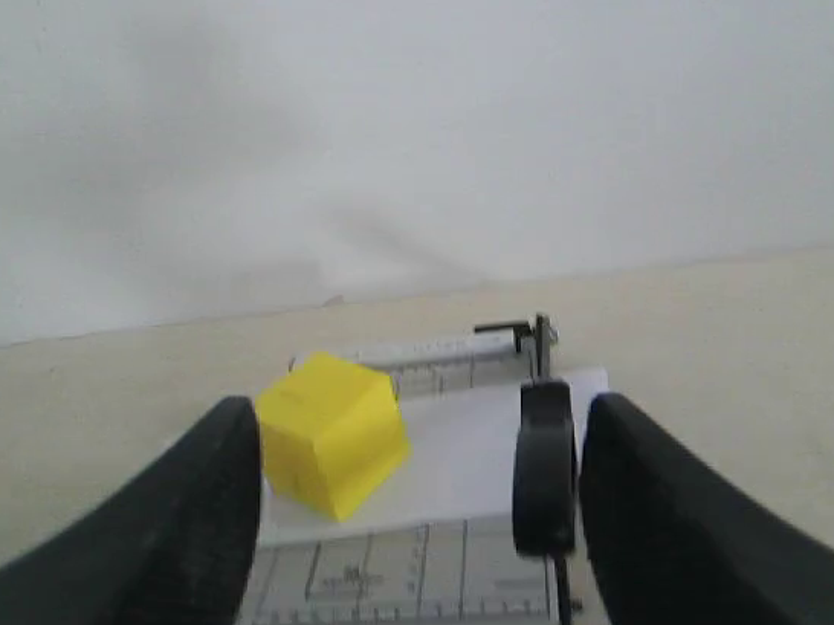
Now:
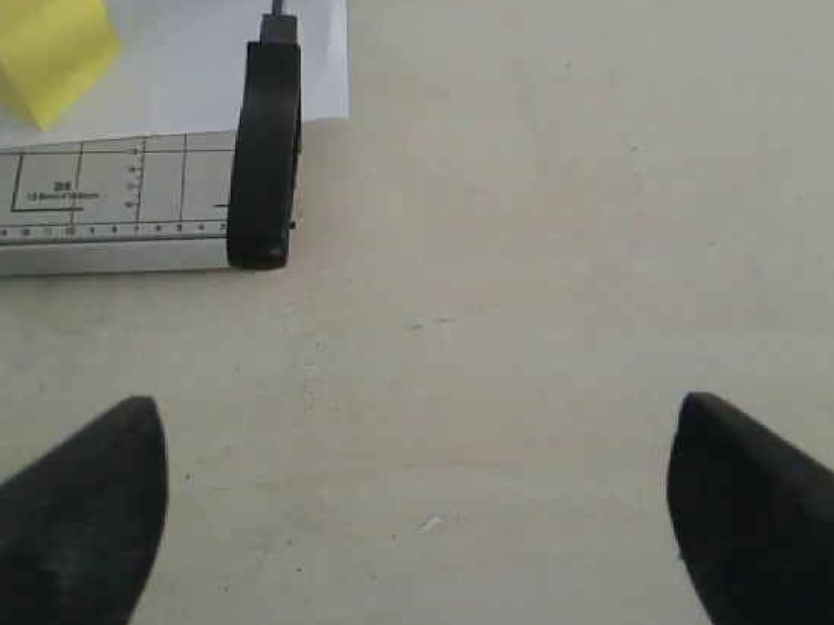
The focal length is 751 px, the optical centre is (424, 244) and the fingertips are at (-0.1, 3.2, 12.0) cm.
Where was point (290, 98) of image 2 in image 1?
[564, 425]
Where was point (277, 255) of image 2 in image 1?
[563, 539]
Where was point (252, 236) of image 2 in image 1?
[538, 520]
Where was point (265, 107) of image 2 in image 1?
[540, 434]
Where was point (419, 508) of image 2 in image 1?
out of view
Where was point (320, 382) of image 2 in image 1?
out of view
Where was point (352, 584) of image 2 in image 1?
out of view
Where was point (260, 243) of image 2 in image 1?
[546, 526]
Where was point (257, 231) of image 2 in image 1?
[542, 517]
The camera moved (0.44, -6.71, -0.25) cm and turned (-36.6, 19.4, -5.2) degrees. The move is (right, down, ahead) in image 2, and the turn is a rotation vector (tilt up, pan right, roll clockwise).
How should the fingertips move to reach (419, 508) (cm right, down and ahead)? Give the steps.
Match in image 1: out of view, so can't triangulate
Depth by eye ≈ 35.5 cm
Right of the camera = (x − centre x) × depth / focal length = (419 − 424) × 35.5 / 751 = -0.2 cm
Down from the camera = (y − centre y) × depth / focal length = (508 − 244) × 35.5 / 751 = 12.5 cm
From the fingertips = (right, down, depth) − fingertips = (-0.2, 12.5, 35.5) − (-0.1, 3.2, 12.0) = (-0.1, 9.3, 23.5) cm
Is that point where the fingertips would close? no
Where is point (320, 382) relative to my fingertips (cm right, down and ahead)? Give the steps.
Match in image 1: out of view, so can't triangulate
Depth by eye ≈ 37.7 cm
Right of the camera = (x − centre x) × depth / focal length = (320 − 424) × 37.7 / 751 = -5.2 cm
Down from the camera = (y − centre y) × depth / focal length = (382 − 244) × 37.7 / 751 = 6.9 cm
From the fingertips = (right, down, depth) − fingertips = (-5.2, 6.9, 37.7) − (-0.1, 3.2, 12.0) = (-5.1, 3.7, 25.7) cm
Is that point where the fingertips would close? no
